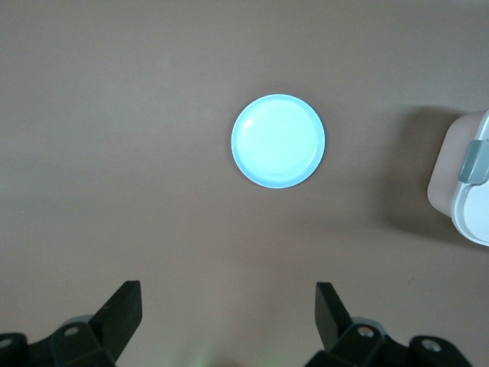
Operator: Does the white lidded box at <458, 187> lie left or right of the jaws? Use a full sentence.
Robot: With the gripper as reference, the white lidded box at <458, 187> sits to the right.
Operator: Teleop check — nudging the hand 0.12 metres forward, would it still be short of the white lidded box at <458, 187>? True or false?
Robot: true
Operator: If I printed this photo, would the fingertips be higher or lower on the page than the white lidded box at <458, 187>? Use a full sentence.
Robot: In the photo, the fingertips appear lower than the white lidded box at <458, 187>.
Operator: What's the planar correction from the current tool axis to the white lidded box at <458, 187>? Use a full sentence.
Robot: The sideways and vertical offset from the gripper's axis to the white lidded box at <458, 187> is 0.337 metres right and 0.035 metres up.
